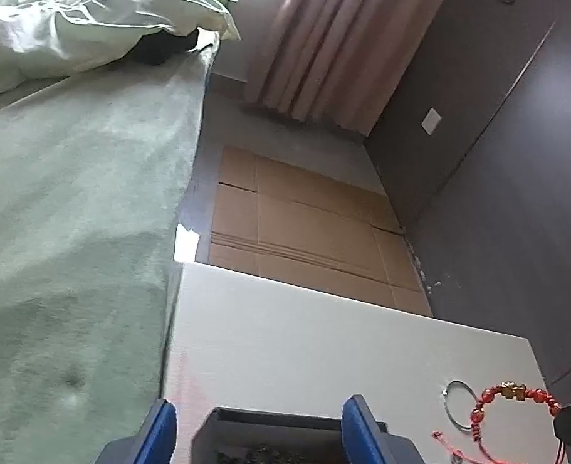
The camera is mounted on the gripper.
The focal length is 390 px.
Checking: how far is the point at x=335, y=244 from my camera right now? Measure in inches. Roughly 46.6 in
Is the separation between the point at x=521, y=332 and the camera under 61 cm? No
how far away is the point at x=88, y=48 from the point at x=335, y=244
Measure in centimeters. Roughly 88.8 cm
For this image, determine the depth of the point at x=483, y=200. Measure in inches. Roughly 40.8 in
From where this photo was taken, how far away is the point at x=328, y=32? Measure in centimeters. Roughly 140.8 cm
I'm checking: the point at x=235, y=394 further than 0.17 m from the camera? Yes
